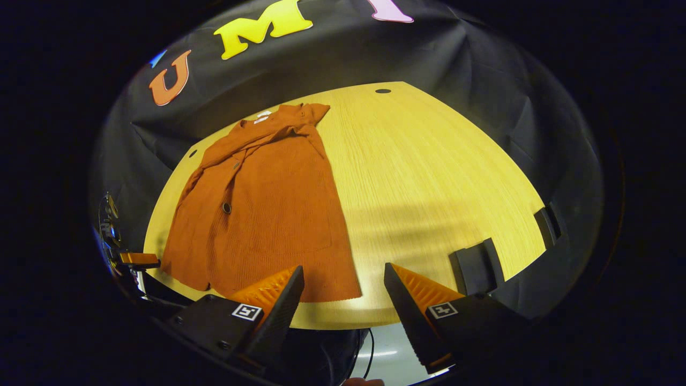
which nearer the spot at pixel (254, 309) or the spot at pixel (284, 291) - the spot at pixel (254, 309)
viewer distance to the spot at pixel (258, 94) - 0.508 metres
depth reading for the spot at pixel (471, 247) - 0.146 metres
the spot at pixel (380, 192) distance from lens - 0.227 metres
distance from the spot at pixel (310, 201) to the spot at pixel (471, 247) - 0.219 metres
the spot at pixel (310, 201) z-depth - 0.236 metres
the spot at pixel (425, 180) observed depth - 0.224 metres
